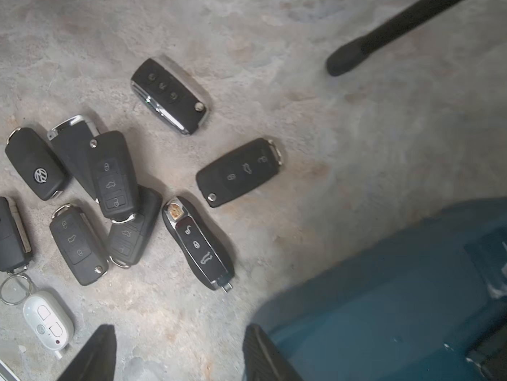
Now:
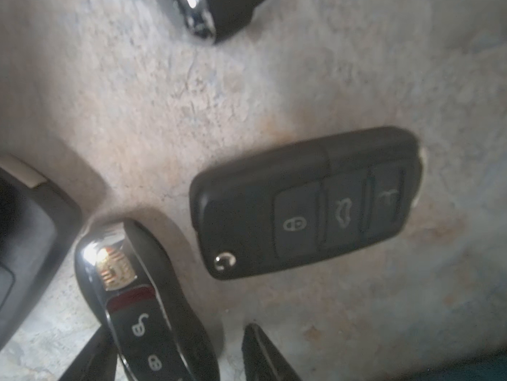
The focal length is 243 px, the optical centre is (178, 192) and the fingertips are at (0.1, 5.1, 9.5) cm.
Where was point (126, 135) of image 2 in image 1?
[172, 169]
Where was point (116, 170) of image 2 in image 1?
[171, 182]
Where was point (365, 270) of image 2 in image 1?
[288, 199]
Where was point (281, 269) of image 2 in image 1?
[236, 197]
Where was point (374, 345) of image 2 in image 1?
[320, 242]
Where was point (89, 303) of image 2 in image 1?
[170, 231]
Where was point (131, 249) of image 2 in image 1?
[180, 203]
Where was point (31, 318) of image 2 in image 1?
[147, 252]
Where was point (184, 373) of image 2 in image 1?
[209, 249]
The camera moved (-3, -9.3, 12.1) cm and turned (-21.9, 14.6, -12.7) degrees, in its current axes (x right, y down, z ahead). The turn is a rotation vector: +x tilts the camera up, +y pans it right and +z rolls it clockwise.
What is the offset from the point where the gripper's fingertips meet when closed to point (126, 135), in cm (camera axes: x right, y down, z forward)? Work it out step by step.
Same point in image 1: (172, 169)
Lens distortion: small
With the camera's turn undone = (172, 169) rotated by (21.9, -14.6, 12.7) degrees = (121, 55)
Parallax in y = 55 - 135 = -80 px
Pixels from centre = 55 - 192 = -137 px
Depth = (focal length * move down - pixels from centre * move ahead) / parallax = (243 * (-9.3) - (-137) * 12.1) / (-80) = (-2259.9 - (-1657.7)) / (-80) = -602.2 / (-80) = 7.5 cm
Right of the camera = (x - centre x) * depth / focal length = (126 - 178) * 7.5 / 243 = -1.6 cm
Down from the camera = (y - centre y) * depth / focal length = (135 - 192) * 7.5 / 243 = -1.8 cm
Offset = (right, down, depth) - fingertips = (-1.6, -1.8, 7.5) - (0.1, 5.1, 9.5) = (-1.7, -6.9, -2.0) cm
Between the fingers? no
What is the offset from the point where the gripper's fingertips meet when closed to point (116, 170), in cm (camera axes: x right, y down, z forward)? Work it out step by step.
Same point in image 1: (171, 182)
Lens distortion: small
With the camera's turn undone = (171, 182) rotated by (21.9, -14.6, 12.7) degrees = (117, 71)
Parallax in y = 71 - 170 = -99 px
Pixels from centre = 71 - 192 = -121 px
Depth = (focal length * move down - pixels from centre * move ahead) / parallax = (243 * (-9.3) - (-121) * 12.1) / (-99) = (-2259.9 - (-1464.1)) / (-99) = -795.8 / (-99) = 8.0 cm
Right of the camera = (x - centre x) * depth / focal length = (116 - 178) * 8.0 / 243 = -2.0 cm
Down from the camera = (y - centre y) * depth / focal length = (170 - 192) * 8.0 / 243 = -0.7 cm
Offset = (right, down, depth) - fingertips = (-2.0, -0.7, 8.0) - (0.1, 5.1, 9.5) = (-2.1, -5.8, -1.5) cm
Between the fingers? no
